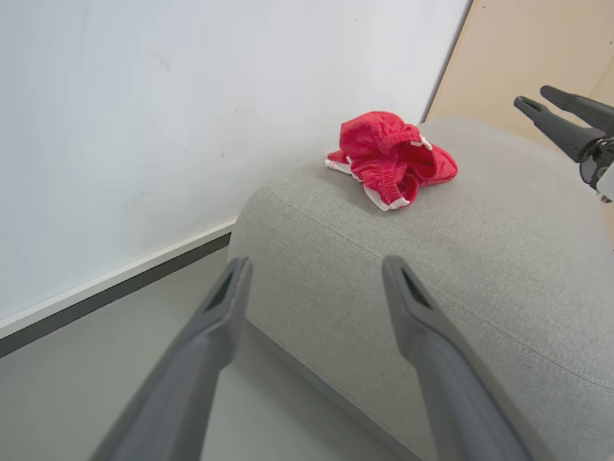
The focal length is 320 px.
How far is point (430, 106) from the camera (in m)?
1.620
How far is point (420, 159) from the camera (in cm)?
44.0
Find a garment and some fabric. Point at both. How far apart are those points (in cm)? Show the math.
Garment: pixel (385, 153), depth ≈ 42.2 cm
Fabric: pixel (499, 236), depth ≈ 43.1 cm
Gap in the image plane ≈ 19.1 cm
Depth gap = 43.1 - 42.2 = 0.9 cm
Distance = √(gap in the image plane² + depth gap²) = √(19.1² + 0.9²) = 19.1 cm
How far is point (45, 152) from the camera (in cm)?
42.6
